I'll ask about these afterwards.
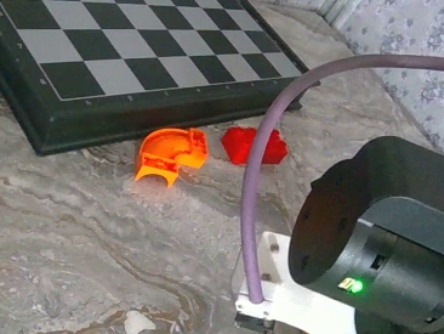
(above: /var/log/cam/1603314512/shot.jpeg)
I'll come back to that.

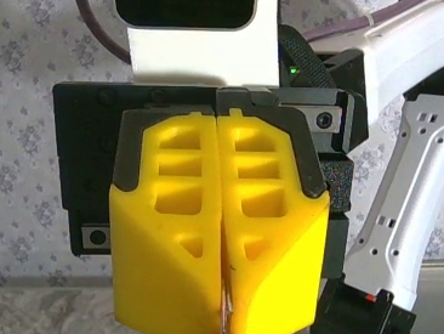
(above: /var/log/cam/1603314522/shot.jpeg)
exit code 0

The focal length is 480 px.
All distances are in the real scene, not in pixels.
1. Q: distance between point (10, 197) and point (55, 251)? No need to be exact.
0.12 meters
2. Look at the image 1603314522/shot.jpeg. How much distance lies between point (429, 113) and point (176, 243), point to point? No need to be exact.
0.39 meters
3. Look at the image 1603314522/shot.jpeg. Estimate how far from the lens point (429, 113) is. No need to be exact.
0.43 meters
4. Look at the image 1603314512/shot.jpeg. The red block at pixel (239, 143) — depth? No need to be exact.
0.47 meters
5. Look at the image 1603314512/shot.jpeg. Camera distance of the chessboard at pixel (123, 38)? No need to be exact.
0.45 meters
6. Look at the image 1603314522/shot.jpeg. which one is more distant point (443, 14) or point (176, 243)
Point (443, 14)
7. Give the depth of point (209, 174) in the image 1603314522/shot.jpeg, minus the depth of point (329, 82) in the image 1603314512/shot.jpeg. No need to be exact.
-0.59 meters
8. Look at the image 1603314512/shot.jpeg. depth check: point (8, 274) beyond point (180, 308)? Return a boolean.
False
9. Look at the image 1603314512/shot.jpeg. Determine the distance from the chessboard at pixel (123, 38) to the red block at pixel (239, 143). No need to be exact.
0.15 meters
